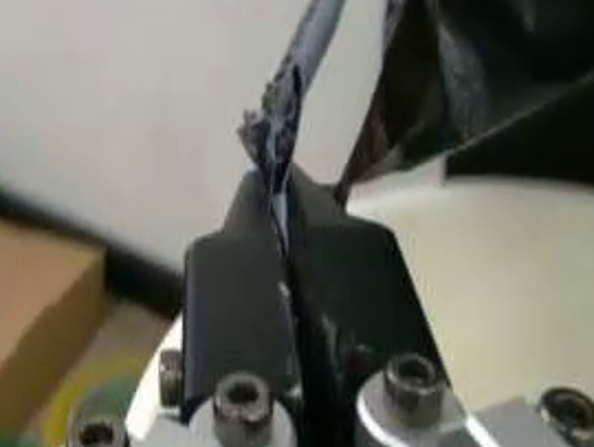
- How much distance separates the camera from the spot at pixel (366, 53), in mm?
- About 502mm
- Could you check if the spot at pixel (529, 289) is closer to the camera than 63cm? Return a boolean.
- True
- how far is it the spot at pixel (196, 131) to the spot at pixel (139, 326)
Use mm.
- About 186mm
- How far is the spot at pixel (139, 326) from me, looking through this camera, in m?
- About 0.720m
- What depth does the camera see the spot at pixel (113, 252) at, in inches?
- About 29.2in
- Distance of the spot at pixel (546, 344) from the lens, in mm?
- About 318mm
